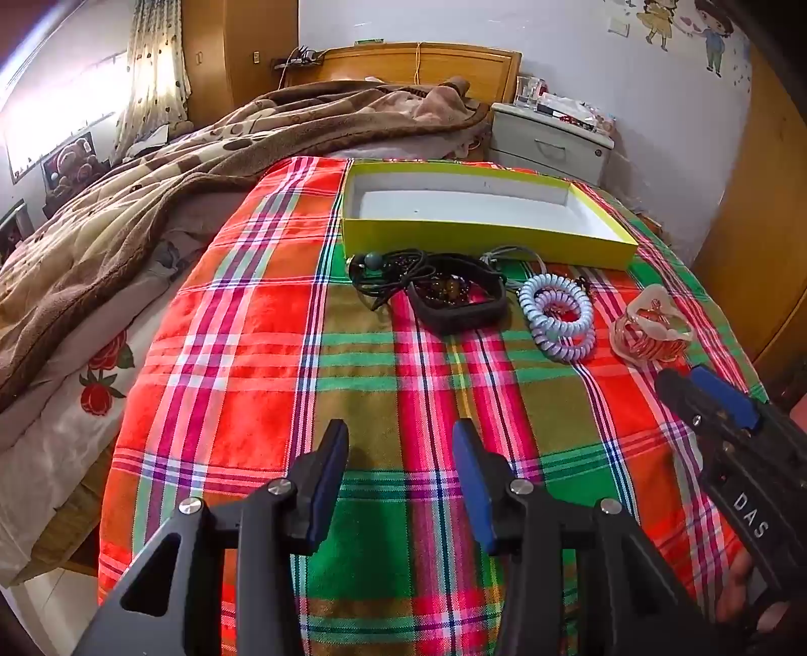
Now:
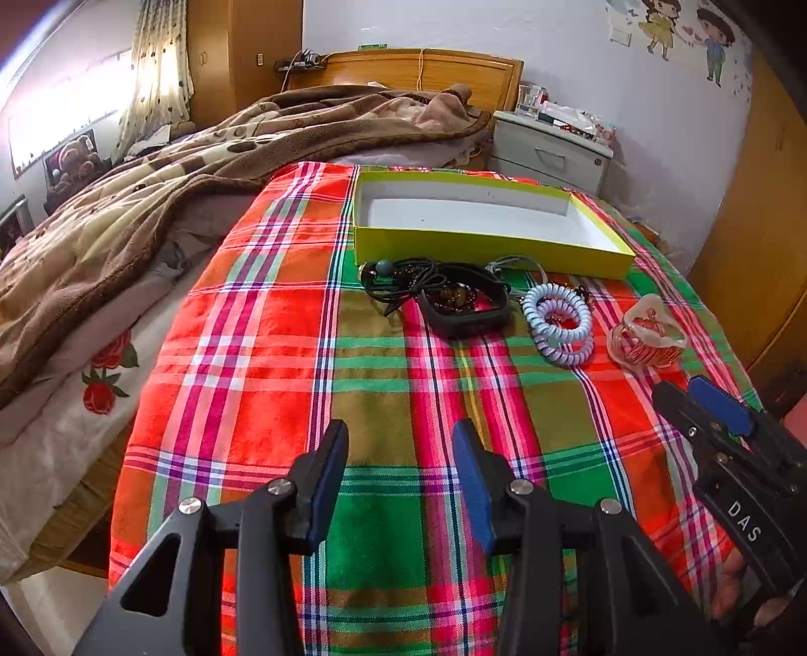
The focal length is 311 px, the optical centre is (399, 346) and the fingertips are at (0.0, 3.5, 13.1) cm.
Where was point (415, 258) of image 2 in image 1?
[406, 250]
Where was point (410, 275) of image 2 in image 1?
[400, 268]
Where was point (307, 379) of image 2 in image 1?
[290, 378]
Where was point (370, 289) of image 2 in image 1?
[358, 283]
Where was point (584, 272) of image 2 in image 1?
[585, 262]
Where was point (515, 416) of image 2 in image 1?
[510, 414]
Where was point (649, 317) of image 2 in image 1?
[654, 308]
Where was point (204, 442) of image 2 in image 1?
[187, 444]
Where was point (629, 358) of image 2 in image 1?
[633, 352]
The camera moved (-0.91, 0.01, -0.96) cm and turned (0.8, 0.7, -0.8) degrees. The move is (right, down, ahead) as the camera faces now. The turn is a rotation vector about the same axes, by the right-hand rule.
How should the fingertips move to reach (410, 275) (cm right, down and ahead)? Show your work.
In image 1: (400, 268)
Lens distortion: small
With the camera's turn undone = (400, 268) rotated by (-0.8, -0.7, 0.8) degrees = (397, 273)
Shift in x = 397 - 410 = -13 px
Pixels from centre = 397 - 399 = -2 px
Depth = (focal length * move right - pixels from centre * move ahead) / shift = (311 * (-0.91) - (-2) * (-0.96)) / (-13) = (-283.01 - 1.92) / (-13) = -284.93 / (-13) = 21.9 cm
Right of the camera = (x - centre x) * depth / focal length = (410 - 399) * 21.9 / 311 = 0.8 cm
Down from the camera = (y - centre y) * depth / focal length = (275 - 346) * 21.9 / 311 = -5.0 cm
From the fingertips = (right, down, depth) - fingertips = (0.8, -5.0, 21.9) - (0.0, 3.5, 13.1) = (0.8, -8.5, 8.8) cm
Between the fingers? no
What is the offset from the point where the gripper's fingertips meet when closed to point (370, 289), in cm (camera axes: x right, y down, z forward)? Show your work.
In image 1: (358, 283)
Lens distortion: small
With the camera's turn undone = (358, 283) rotated by (-0.8, -0.7, 0.8) degrees = (355, 287)
Shift in x = 355 - 370 = -15 px
Pixels from centre = 355 - 399 = -44 px
Depth = (focal length * move right - pixels from centre * move ahead) / shift = (311 * (-0.91) - (-44) * (-0.96)) / (-15) = (-283.01 - 42.24) / (-15) = -325.25 / (-15) = 21.7 cm
Right of the camera = (x - centre x) * depth / focal length = (370 - 399) * 21.7 / 311 = -2.0 cm
Down from the camera = (y - centre y) * depth / focal length = (289 - 346) * 21.7 / 311 = -4.0 cm
From the fingertips = (right, down, depth) - fingertips = (-2.0, -4.0, 21.7) - (0.0, 3.5, 13.1) = (-2.0, -7.5, 8.6) cm
Between the fingers? no
